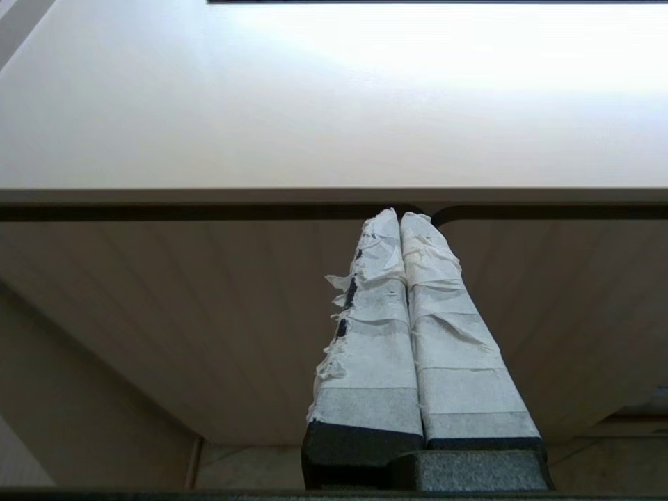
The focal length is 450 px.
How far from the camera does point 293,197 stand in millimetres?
343

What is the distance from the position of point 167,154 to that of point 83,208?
8.5 cm

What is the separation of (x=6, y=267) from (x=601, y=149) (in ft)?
1.785

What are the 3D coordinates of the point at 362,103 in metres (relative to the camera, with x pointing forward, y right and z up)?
(0.385, 0.025, 0.125)

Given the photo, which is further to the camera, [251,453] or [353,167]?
[251,453]

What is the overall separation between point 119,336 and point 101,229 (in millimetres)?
239

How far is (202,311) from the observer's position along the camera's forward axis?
509 mm

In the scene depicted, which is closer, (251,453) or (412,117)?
(412,117)

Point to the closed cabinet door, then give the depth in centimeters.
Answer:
[193, 313], 51.3 centimeters

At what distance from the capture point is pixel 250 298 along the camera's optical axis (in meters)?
0.480

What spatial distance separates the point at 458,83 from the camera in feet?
1.301

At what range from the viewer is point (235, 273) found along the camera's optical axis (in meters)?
0.438

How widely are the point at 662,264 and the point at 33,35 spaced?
635 mm

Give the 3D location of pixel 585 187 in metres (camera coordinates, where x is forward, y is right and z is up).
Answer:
(0.324, 0.186, 0.047)

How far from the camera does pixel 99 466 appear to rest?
717 millimetres

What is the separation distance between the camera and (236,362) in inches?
25.02

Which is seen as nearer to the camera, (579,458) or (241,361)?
(241,361)

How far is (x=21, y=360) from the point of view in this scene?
0.570m
